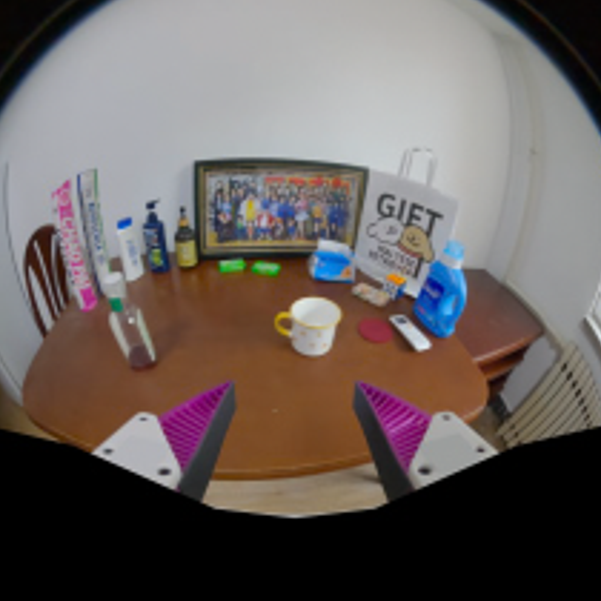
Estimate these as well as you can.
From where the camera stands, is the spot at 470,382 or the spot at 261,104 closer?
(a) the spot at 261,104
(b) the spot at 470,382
(b) the spot at 470,382

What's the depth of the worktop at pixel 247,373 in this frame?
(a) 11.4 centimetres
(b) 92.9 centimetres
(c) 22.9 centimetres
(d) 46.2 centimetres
(d) 46.2 centimetres

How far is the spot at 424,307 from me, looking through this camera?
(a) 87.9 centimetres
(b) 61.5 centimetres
(b) 61.5 centimetres

